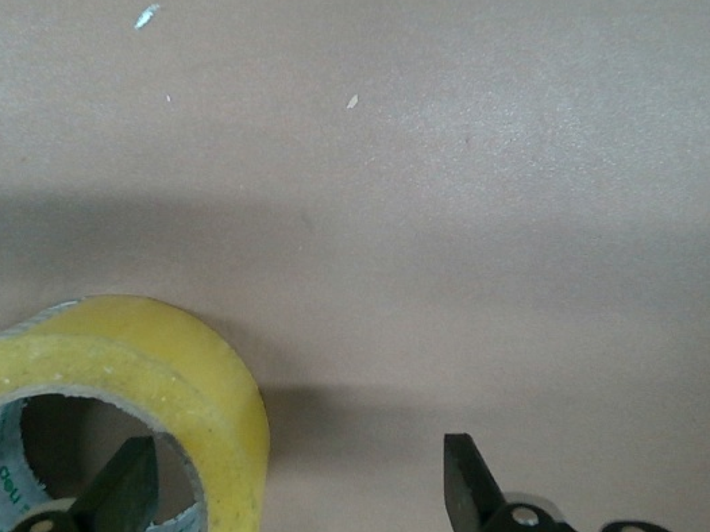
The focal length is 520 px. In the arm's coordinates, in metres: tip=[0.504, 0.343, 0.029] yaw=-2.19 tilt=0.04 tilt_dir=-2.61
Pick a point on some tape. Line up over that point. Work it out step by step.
Tape: at (130, 353)
Where the gripper would land: (302, 410)
Gap right in the picture ≈ -0.042 m
Gap up in the picture ≈ 0.039 m
Picture right, in the arm's axes = (cos(yaw), sin(yaw)) = (cos(-2.19), sin(-2.19)) = (-0.580, -0.814)
Picture up, in the arm's axes = (-sin(yaw), cos(yaw)) = (0.814, -0.580)
Move = gap right × picture right + gap up × picture up = -0.042 × (-0.580, -0.814) + 0.039 × (0.814, -0.580) = (0.056, 0.012) m
New position = tip + move = (0.504, 0.343) + (0.056, 0.012) = (0.560, 0.355) m
Length of the move = √(0.056² + 0.012²) = 0.057 m
Lined up to begin with (within 0.02 m)? 0.057 ≥ 0.02, so no
